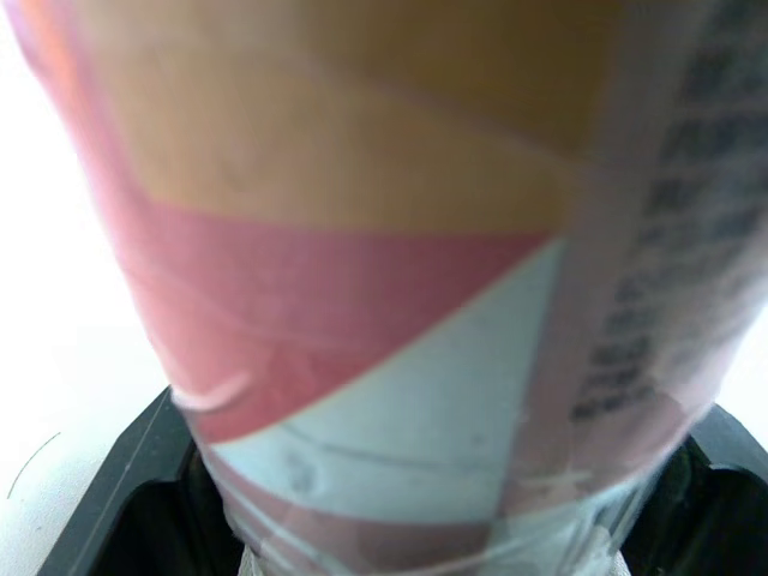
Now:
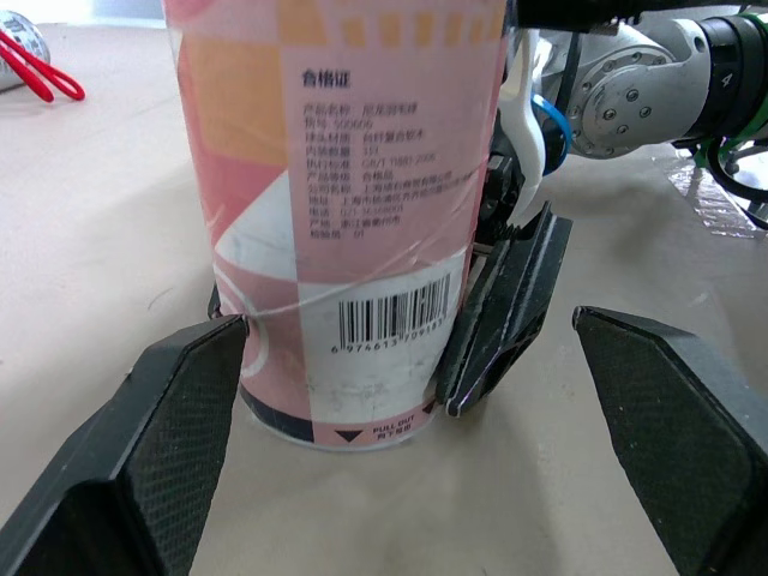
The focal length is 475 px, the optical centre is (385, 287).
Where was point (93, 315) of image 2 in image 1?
out of view
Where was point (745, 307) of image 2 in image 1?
out of view
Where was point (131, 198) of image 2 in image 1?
out of view
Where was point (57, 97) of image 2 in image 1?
out of view
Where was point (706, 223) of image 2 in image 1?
out of view
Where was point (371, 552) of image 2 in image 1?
out of view
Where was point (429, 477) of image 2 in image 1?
out of view
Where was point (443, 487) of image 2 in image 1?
out of view
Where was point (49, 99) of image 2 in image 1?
out of view
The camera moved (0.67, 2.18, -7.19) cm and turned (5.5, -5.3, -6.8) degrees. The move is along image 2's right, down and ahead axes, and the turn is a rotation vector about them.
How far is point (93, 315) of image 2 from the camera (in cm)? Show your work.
Same point in image 1: out of view, so can't triangulate
Depth by eye ~ 16.1 cm
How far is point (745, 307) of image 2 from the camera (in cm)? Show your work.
Same point in image 1: out of view, so can't triangulate
Depth by eye ~ 17.1 cm
